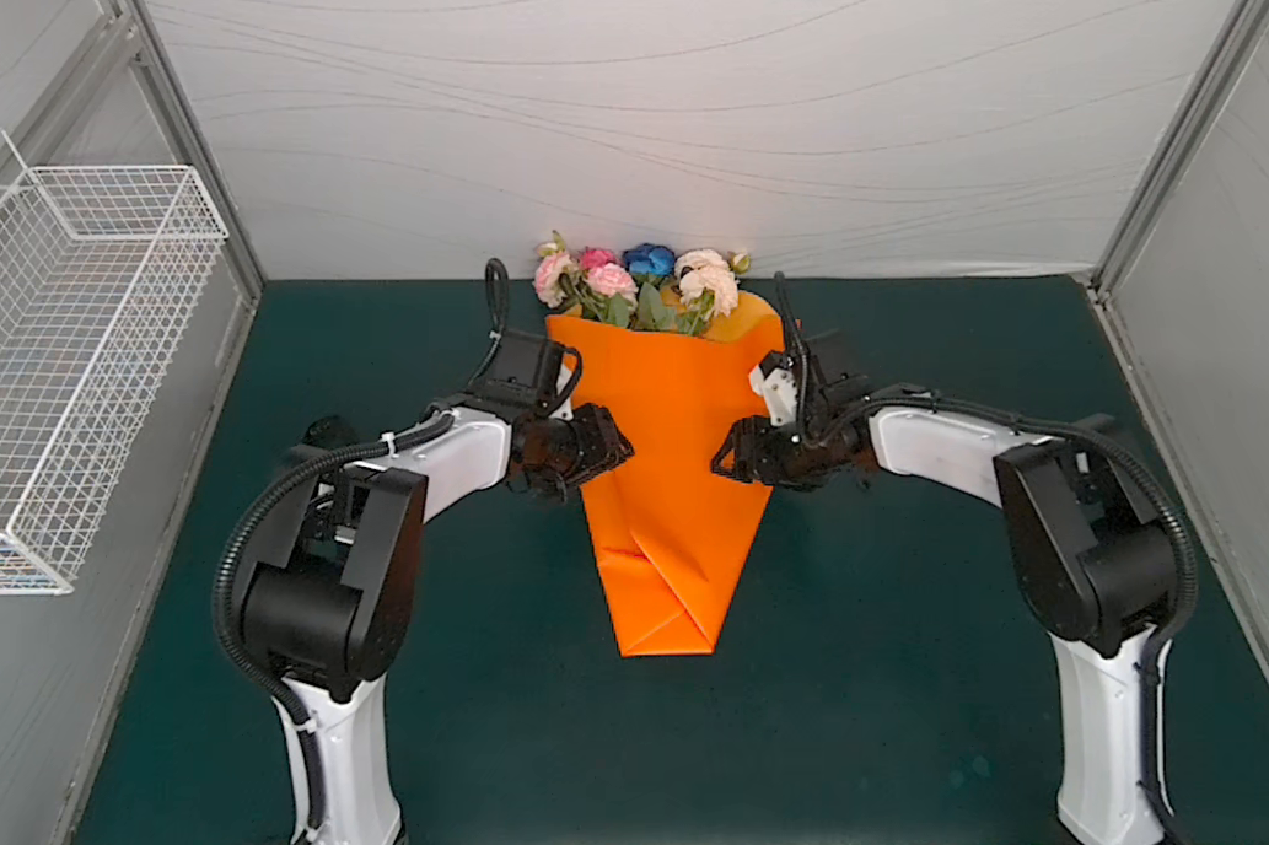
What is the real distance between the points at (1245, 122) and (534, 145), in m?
0.82
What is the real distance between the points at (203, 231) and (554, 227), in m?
0.50
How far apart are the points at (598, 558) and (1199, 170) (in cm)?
85.8
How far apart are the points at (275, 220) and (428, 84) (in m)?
0.32
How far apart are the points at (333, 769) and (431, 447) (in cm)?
21.6
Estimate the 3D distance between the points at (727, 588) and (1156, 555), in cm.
45.4
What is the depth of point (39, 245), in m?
0.79
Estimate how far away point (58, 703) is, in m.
0.85
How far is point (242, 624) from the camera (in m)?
0.53
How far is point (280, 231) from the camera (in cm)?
120.6
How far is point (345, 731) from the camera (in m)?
0.57
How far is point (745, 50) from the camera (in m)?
1.00
